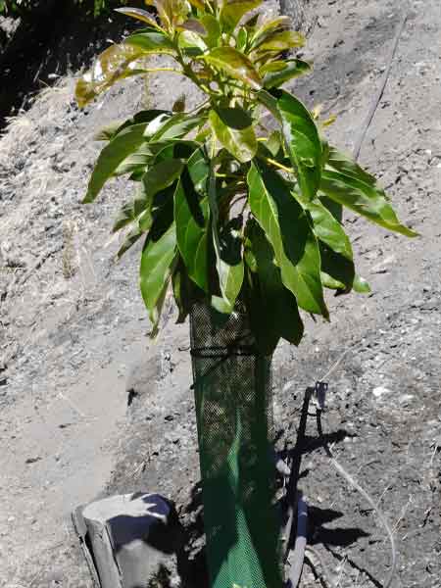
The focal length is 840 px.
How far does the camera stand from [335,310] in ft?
14.2

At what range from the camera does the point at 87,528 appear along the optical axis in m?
3.30

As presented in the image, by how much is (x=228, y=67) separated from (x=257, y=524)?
4.76 ft

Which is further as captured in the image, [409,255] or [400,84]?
[400,84]

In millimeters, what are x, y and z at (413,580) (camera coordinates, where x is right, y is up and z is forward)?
(643, -957, 2791)

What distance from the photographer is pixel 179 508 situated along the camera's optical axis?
353 centimetres

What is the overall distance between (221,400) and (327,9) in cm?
601

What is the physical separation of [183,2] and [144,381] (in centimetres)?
290

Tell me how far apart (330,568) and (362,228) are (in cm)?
245

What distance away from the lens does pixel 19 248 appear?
7602 mm

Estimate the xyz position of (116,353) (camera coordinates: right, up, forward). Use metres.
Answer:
(-0.67, -0.38, 5.39)

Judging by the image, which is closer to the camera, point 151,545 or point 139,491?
point 151,545

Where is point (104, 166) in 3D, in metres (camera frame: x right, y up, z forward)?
(-0.31, 0.34, 2.20)

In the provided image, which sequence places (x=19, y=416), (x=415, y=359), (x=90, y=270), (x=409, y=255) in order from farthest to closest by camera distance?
(x=90, y=270), (x=19, y=416), (x=409, y=255), (x=415, y=359)

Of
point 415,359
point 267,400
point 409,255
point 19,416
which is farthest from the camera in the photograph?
point 19,416

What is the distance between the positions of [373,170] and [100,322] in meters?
2.14

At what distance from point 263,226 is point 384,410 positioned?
63.0 inches

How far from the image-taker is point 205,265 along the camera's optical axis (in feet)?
6.97

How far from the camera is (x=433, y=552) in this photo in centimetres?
284

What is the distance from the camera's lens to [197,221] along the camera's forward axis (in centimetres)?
210

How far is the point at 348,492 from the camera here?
124 inches

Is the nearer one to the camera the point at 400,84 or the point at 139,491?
the point at 139,491

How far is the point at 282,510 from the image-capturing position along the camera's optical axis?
3057mm
